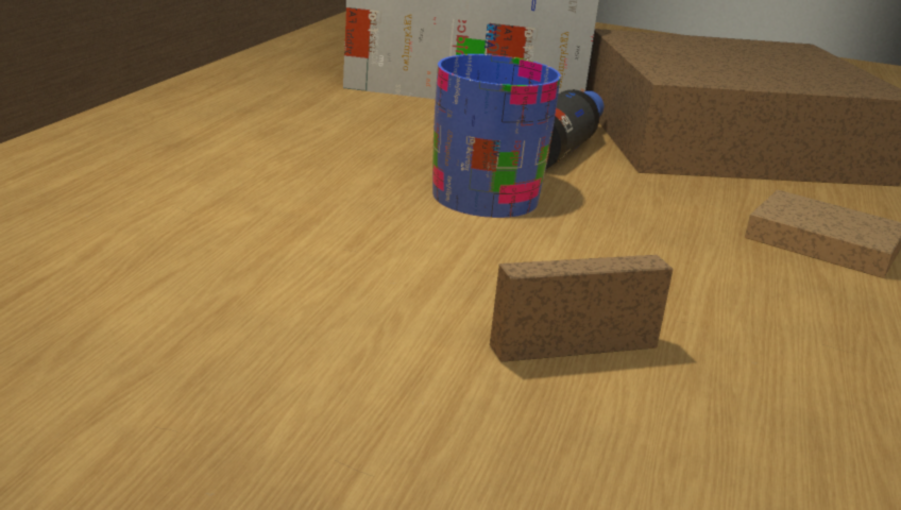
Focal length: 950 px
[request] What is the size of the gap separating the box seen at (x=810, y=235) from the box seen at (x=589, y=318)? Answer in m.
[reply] 0.20 m
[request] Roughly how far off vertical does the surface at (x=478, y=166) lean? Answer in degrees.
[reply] 3°
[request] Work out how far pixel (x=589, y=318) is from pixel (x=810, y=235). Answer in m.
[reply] 0.25 m
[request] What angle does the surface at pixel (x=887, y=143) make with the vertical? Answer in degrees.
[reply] 0°
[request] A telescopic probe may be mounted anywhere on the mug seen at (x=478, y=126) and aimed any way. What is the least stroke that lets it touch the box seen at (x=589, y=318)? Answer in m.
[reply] 0.18 m
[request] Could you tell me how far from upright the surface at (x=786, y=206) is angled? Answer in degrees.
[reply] 90°
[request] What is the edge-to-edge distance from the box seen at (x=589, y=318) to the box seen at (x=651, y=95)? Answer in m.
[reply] 0.30 m
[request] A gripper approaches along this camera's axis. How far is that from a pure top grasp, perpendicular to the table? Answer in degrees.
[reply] 65°
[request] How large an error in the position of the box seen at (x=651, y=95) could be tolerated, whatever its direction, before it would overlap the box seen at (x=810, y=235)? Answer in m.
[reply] 0.08 m
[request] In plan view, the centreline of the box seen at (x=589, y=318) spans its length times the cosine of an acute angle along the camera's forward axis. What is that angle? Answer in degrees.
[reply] 70°
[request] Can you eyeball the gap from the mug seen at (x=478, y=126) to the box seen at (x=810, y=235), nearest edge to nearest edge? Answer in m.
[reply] 0.16 m
